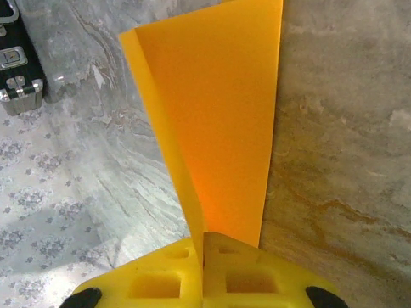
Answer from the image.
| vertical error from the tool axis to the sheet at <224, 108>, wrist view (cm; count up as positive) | 4 |
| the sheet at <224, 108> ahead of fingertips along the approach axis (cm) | 2 |
